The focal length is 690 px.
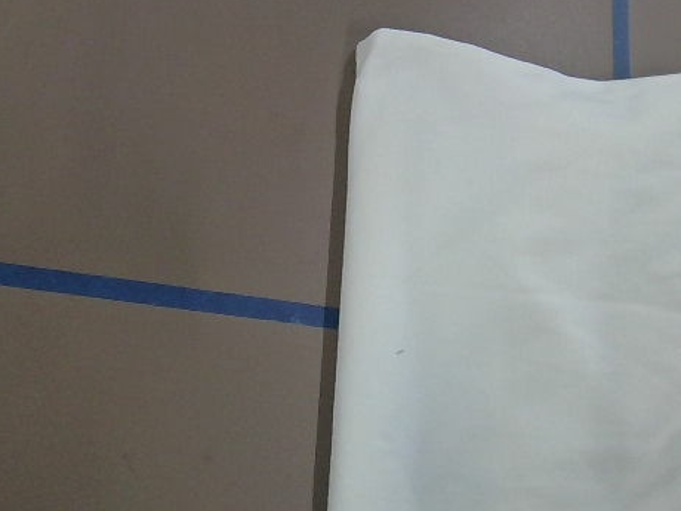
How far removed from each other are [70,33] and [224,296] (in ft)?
0.488

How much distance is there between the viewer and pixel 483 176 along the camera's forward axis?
1.143ft

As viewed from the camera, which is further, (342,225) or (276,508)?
(342,225)

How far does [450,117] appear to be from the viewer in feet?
1.156

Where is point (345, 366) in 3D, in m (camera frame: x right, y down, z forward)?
(0.002, 0.049, 0.310)

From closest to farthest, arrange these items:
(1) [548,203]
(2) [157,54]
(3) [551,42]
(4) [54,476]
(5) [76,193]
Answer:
(4) [54,476] → (5) [76,193] → (2) [157,54] → (1) [548,203] → (3) [551,42]

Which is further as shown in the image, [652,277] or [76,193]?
[652,277]

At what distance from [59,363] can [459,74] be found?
0.786ft

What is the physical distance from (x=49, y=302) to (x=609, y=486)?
266 mm

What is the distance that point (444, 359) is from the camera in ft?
1.052

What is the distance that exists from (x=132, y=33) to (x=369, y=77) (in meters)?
0.119

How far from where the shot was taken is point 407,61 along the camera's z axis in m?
0.354

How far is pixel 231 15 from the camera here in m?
0.341

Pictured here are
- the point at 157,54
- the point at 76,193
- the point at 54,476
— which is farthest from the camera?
the point at 157,54

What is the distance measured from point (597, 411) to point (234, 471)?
0.172 meters

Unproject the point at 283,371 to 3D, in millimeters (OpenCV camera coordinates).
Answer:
(-26, 52, 309)

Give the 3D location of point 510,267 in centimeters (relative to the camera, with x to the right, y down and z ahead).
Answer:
(8.2, 0.6, 34.0)

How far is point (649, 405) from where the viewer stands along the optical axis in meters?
0.342

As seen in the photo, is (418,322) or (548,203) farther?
(548,203)

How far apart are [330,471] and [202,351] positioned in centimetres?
7.6

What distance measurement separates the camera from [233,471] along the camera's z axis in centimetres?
29.6

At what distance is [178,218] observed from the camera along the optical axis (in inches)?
12.35

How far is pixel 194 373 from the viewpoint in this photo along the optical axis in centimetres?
30.1
